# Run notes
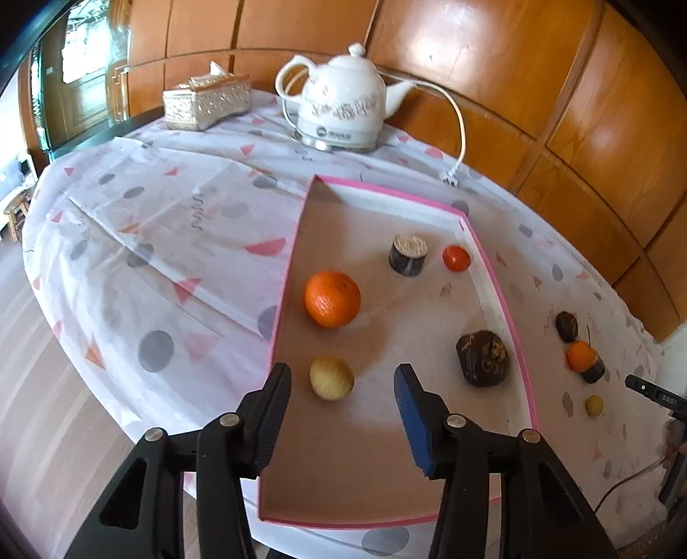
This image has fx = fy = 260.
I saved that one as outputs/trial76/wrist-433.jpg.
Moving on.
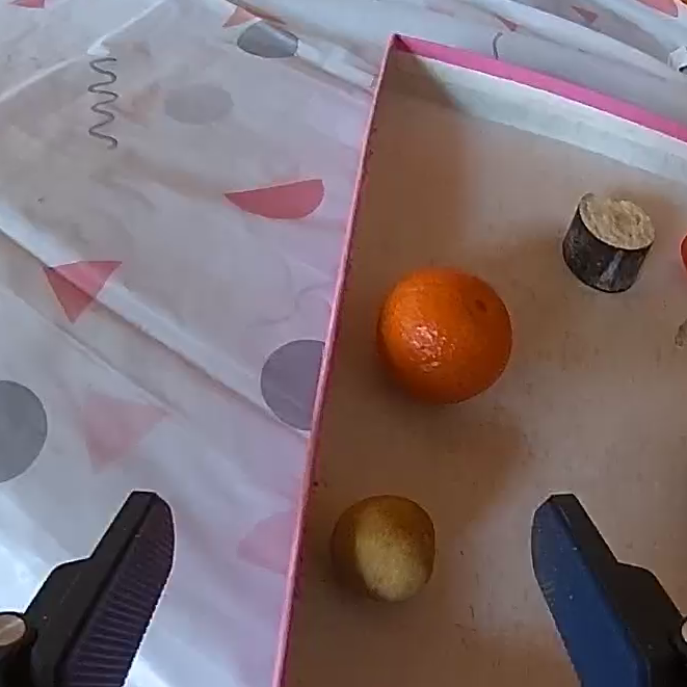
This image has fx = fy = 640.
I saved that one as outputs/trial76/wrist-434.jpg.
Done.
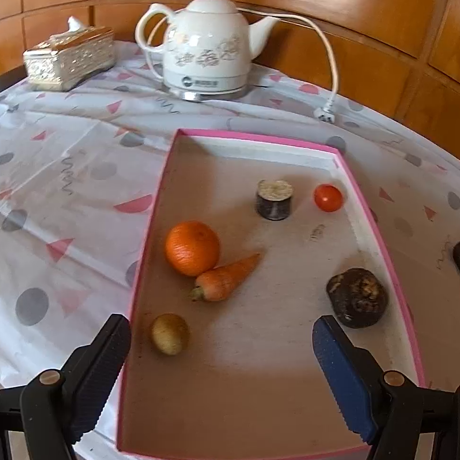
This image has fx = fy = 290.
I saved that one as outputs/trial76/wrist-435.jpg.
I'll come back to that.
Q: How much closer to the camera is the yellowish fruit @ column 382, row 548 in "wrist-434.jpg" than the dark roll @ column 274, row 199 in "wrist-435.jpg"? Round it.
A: 0.11 metres
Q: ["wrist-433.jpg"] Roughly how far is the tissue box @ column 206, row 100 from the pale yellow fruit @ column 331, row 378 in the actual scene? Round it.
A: 0.53 metres
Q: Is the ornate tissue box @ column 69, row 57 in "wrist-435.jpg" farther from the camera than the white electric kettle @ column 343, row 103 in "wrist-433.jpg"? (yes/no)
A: yes
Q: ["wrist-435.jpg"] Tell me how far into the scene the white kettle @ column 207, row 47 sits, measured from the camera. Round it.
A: 0.36 metres
